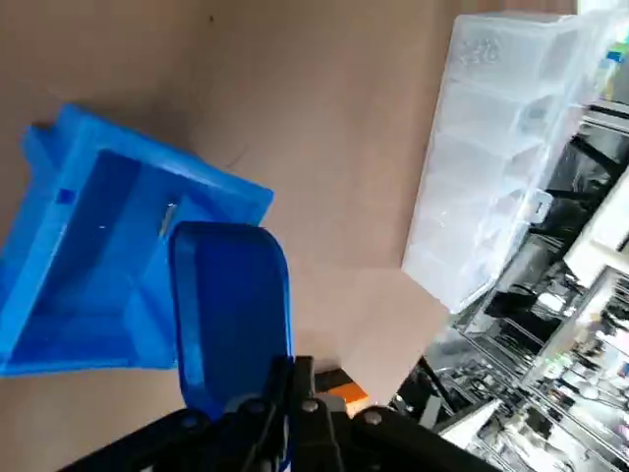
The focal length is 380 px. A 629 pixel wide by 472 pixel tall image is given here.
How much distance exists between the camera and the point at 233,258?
0.521 ft

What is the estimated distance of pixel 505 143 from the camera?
1.227 ft

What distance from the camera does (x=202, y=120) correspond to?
0.27m

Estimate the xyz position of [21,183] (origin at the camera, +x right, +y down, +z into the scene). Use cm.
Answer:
(-16.9, -3.1, 21.7)

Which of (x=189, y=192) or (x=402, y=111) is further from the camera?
(x=402, y=111)

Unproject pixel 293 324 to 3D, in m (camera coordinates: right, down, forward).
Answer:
(-0.027, 0.106, 0.467)

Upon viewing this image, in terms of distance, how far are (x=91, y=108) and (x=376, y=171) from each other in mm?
278

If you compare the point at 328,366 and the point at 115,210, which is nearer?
the point at 115,210

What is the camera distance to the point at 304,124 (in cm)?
32.4

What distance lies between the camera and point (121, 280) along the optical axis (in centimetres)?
28.4

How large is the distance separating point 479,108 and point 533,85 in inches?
2.22

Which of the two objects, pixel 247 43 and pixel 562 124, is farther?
pixel 562 124

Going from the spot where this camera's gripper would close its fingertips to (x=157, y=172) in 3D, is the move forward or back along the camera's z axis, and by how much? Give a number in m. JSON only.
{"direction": "forward", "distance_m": 0.105}

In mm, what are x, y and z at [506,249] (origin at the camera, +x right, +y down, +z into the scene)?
(265, 16, 527)

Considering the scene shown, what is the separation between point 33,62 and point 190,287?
15.0 centimetres

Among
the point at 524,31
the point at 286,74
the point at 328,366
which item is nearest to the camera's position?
the point at 286,74

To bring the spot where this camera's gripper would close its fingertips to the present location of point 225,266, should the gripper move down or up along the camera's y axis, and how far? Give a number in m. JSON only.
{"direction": "up", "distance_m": 0.042}

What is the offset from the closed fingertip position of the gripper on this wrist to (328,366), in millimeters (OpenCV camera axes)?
(29, 144, 431)

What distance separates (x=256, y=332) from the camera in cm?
15.9

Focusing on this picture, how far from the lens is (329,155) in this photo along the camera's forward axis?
14.22 inches

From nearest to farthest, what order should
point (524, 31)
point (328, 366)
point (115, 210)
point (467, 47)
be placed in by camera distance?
point (115, 210)
point (524, 31)
point (467, 47)
point (328, 366)

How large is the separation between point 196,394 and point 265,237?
0.07 m

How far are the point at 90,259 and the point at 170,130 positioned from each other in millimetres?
105

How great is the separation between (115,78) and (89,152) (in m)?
0.09

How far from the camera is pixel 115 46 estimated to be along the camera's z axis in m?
0.21

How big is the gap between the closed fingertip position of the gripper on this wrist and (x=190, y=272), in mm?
59

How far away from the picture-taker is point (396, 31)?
335mm
